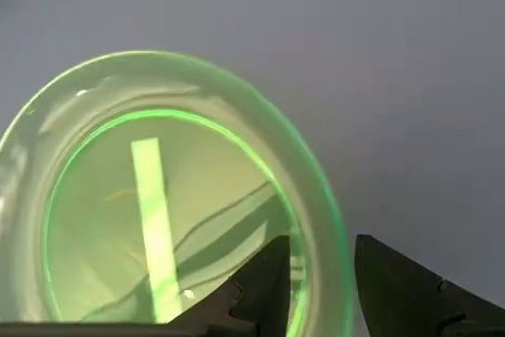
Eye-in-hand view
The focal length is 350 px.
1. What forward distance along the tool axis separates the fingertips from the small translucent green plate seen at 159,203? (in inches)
0.9 inches
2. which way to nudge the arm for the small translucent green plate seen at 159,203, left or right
left
